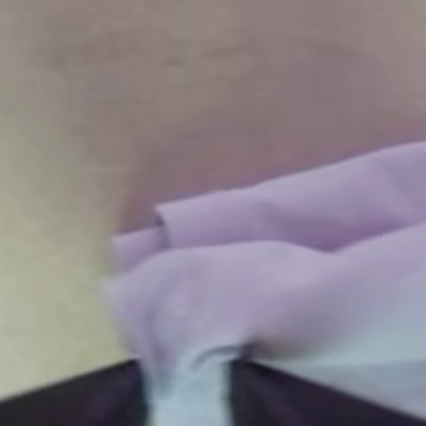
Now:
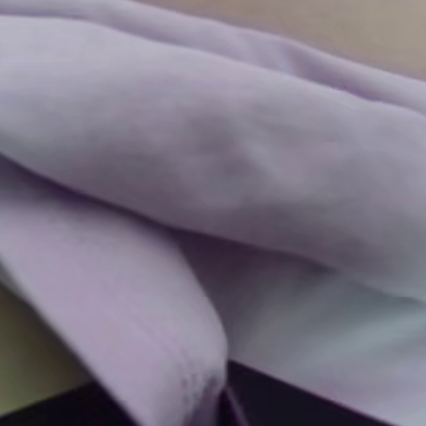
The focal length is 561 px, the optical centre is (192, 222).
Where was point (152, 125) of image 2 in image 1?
[301, 272]
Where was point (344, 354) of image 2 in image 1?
out of view
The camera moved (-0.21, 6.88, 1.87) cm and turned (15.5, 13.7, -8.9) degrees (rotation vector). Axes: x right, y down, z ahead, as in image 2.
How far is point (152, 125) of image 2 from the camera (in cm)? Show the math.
In image 1: (301, 272)
Lens distortion: small
Corrected for the turn = (301, 272) rotated by (-15.5, -13.7, 8.9) degrees = (146, 438)
Disparity in y = 438 - 125 = 313 px
Pixels from centre = 438 - 222 = 216 px
Depth = (focal length * move down - pixels from centre * move ahead) / disparity = (561 * 6.88 - 216 * 1.87) / 313 = (3859.68 - 403.92) / 313 = 3455.76 / 313 = 11.0 cm
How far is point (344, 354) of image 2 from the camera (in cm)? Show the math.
In image 1: out of view, so can't triangulate
Estimated depth: about 13.5 cm
